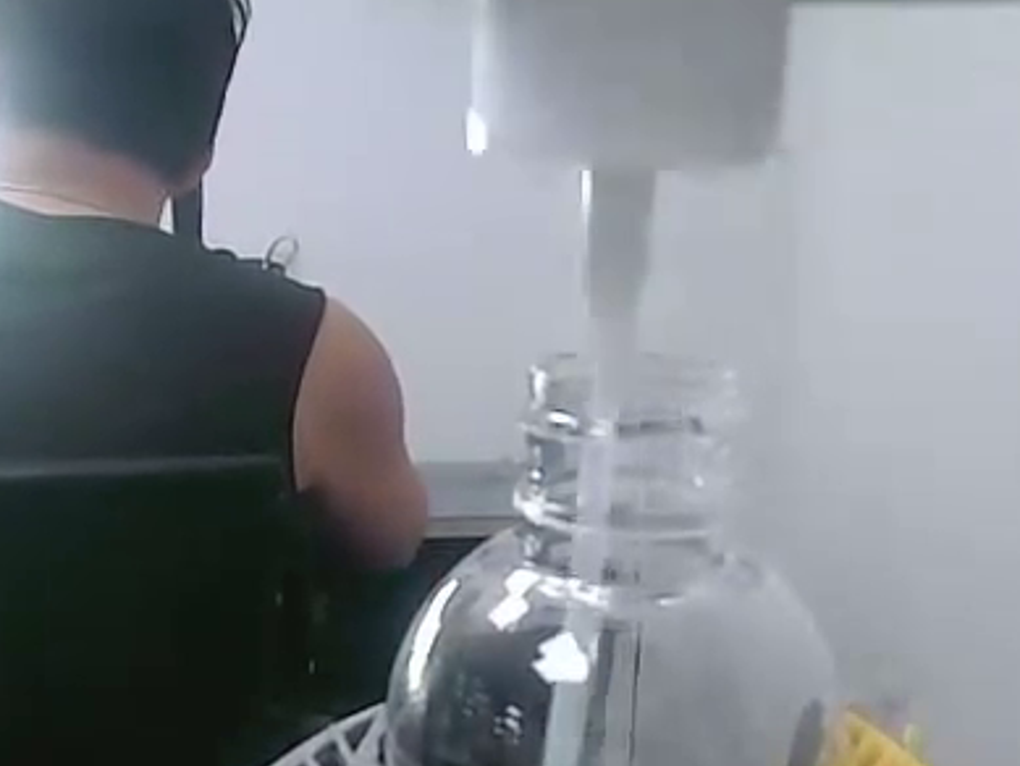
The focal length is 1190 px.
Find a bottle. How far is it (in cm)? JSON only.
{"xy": [664, 678], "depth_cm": 10.5}
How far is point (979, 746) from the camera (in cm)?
124.2
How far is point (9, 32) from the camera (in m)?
0.75
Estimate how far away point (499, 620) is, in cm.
10.9
